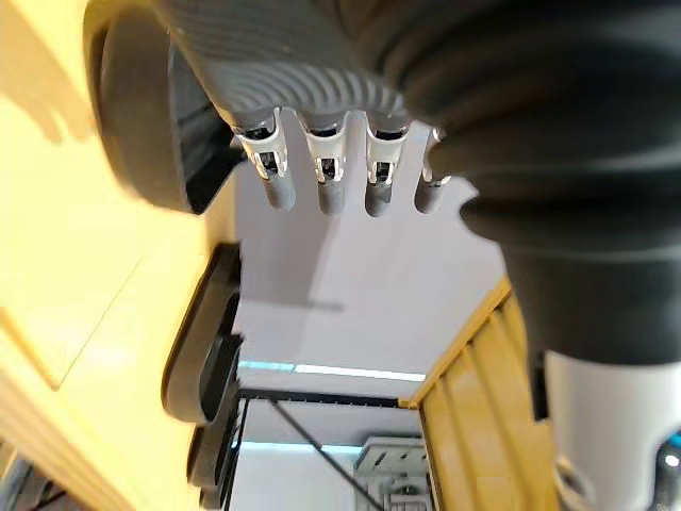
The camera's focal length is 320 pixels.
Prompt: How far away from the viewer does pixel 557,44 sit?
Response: 44mm

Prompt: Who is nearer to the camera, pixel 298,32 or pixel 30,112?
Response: pixel 298,32

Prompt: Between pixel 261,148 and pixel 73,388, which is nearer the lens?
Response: pixel 261,148

